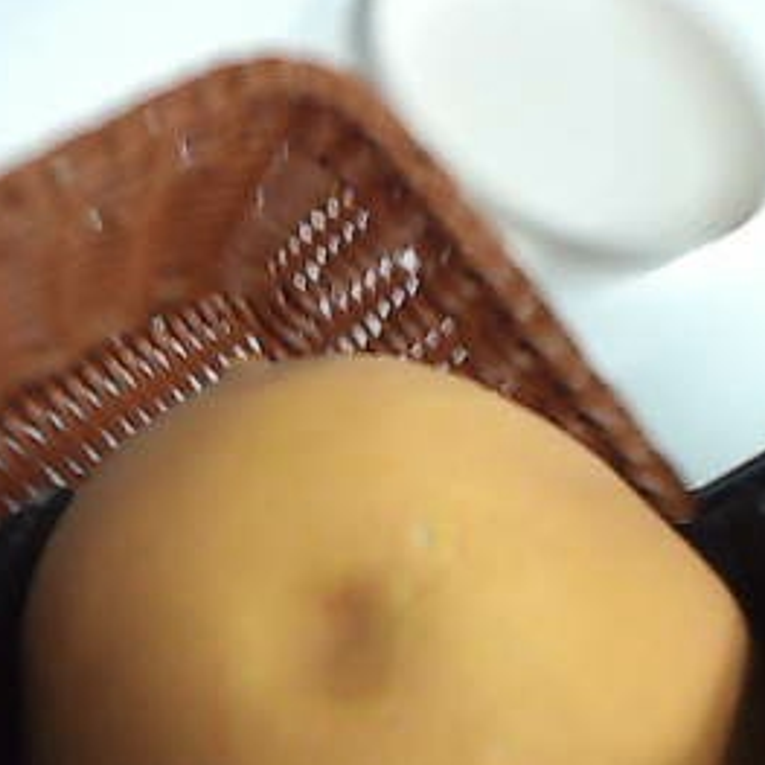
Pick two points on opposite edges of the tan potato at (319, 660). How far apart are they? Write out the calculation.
True span: about 5.7 cm
Opposite edges: (24, 660), (749, 660)
Apparent span = 749 - 24 = 725 px
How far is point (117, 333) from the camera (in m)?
0.39
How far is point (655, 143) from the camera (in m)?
0.63
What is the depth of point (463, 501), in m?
0.10
